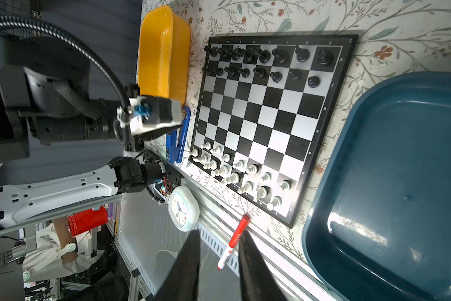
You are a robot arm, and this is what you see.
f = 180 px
**L/R offset to the board at <264, 119> from the tips? Answer in millimetres.**
right: 83

**find the forward offset of the board at <264, 119> from the fingertips along the gripper's axis
Answer in millimetres. Leave out the unit.**
237

